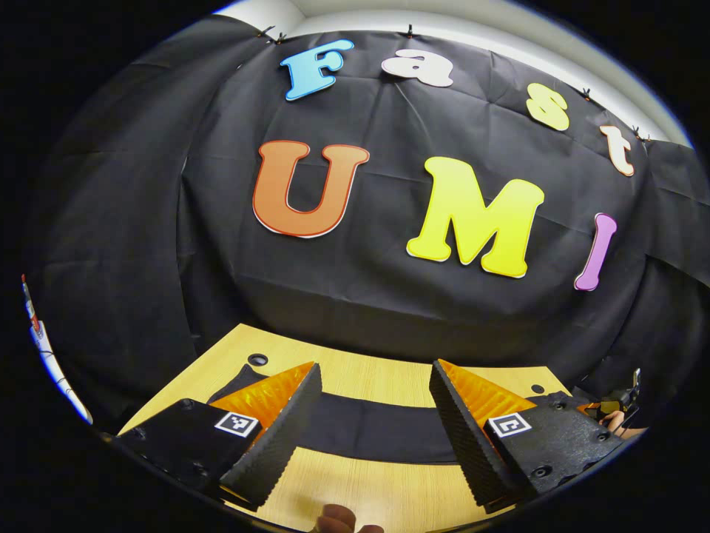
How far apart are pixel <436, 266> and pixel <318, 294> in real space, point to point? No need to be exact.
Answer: about 32 cm
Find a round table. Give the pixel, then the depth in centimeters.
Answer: I don't see the round table anywhere in the frame.
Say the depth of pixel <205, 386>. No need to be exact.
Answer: about 39 cm
